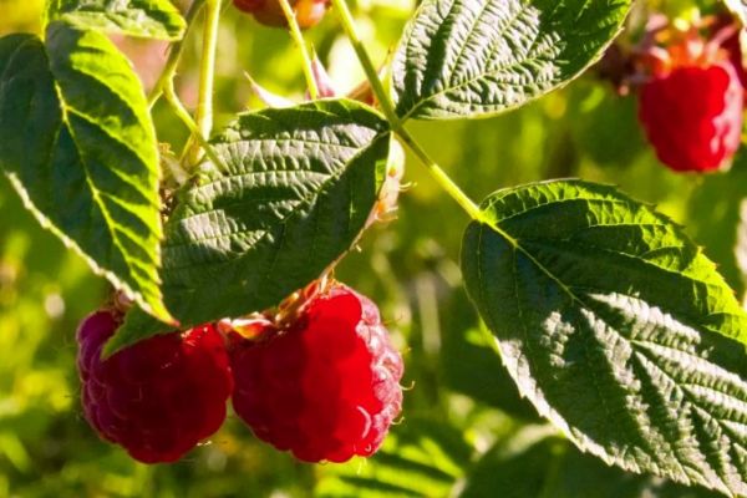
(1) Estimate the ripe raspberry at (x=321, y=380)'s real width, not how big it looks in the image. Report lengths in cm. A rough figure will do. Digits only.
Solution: 2
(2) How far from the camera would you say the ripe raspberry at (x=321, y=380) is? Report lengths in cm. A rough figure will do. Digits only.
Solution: 25
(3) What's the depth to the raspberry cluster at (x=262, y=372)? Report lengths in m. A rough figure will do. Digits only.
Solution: 0.25
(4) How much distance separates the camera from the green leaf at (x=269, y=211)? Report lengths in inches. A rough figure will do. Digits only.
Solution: 9
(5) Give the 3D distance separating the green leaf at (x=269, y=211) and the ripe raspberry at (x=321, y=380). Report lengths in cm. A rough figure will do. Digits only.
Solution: 3
